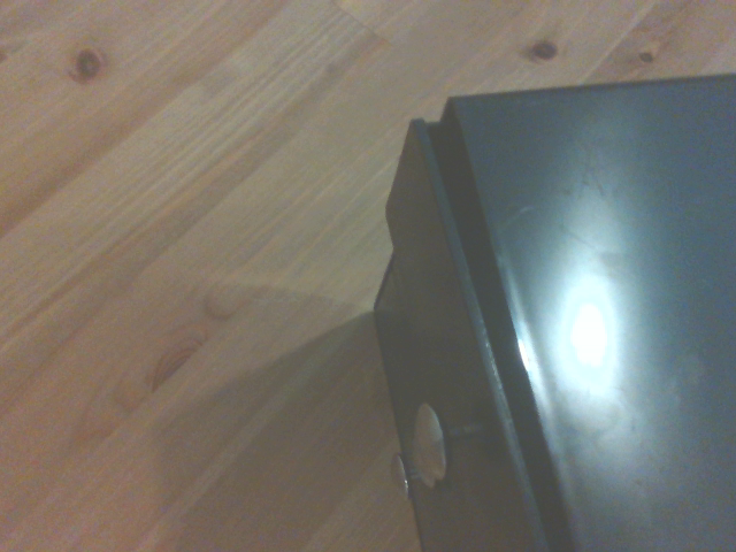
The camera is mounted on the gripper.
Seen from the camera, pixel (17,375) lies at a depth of 30.0 centimeters.
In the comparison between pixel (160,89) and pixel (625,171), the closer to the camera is pixel (625,171).
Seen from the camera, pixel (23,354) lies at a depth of 30.4 centimeters.
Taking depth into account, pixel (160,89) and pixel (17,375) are 16.0 centimeters apart.
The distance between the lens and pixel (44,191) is 33.4 centimeters.
